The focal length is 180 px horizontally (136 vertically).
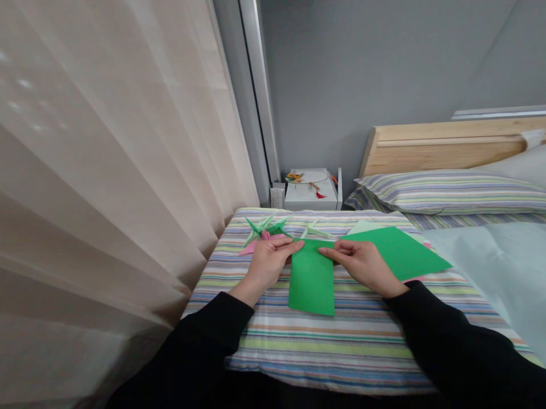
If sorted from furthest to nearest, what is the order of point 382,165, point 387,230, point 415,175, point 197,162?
point 382,165
point 415,175
point 387,230
point 197,162

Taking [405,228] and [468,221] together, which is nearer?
[405,228]

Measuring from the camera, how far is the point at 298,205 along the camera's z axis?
0.837m

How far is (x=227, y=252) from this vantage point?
428 millimetres

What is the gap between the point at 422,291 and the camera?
0.813 feet

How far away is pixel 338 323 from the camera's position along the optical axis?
0.269 metres

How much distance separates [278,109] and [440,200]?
3.288ft

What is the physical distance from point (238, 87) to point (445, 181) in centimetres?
94.4

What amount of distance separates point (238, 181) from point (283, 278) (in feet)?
1.299

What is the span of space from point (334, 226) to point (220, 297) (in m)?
0.333

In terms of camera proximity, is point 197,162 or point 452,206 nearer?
point 197,162

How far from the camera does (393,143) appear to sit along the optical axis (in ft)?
3.196

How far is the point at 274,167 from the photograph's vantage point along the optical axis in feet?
3.193

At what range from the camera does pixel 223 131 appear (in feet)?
1.528

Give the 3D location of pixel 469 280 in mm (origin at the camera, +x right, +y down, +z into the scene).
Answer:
(468, 240, 412)

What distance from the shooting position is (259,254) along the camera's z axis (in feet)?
0.999

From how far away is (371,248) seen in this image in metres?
0.282

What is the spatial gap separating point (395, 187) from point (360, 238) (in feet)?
1.650

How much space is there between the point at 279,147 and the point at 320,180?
1.396ft

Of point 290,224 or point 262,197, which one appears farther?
point 262,197

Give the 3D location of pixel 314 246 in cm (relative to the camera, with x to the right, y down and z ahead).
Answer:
(7.4, 9.9, 31.7)

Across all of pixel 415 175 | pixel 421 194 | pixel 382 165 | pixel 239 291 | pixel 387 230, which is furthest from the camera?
pixel 382 165

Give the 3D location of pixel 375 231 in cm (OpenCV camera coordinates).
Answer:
(25.3, 9.0, 43.5)
